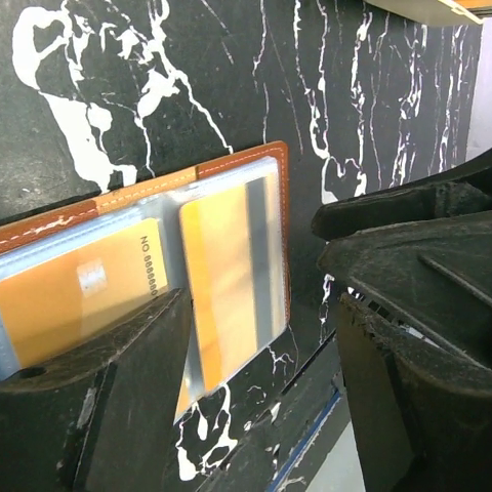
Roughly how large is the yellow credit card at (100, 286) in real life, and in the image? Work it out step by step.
True span ≈ 5.1 cm
Edge pixels: (5, 327), (163, 260)
Span in pixels = √((163 − 5)² + (327 − 260)²) = 172 px
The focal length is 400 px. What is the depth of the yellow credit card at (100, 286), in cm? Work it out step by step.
Distance from the camera = focal length × true span / span in pixels = 400 × 5.1 / 172 = 11.9 cm
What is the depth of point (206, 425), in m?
0.20
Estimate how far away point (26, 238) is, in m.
0.11
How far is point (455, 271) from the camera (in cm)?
14.2
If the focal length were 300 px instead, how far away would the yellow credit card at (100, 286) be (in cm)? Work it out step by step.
Distance from the camera = focal length × true span / span in pixels = 300 × 5.1 / 172 = 8.9 cm
